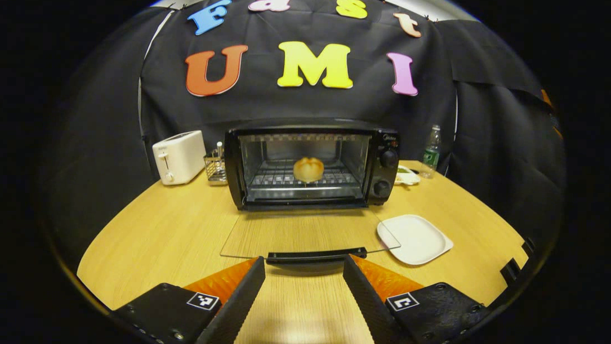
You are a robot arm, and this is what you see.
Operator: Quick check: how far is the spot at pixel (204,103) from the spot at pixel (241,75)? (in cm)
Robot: 20.7 centimeters
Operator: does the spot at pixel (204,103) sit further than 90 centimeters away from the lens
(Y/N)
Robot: N
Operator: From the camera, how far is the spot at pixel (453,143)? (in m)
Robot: 0.715 meters
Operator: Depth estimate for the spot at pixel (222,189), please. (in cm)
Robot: 44.2 centimeters
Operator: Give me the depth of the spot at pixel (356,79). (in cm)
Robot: 66.0 centimeters
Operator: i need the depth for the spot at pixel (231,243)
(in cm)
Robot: 26.0 centimeters
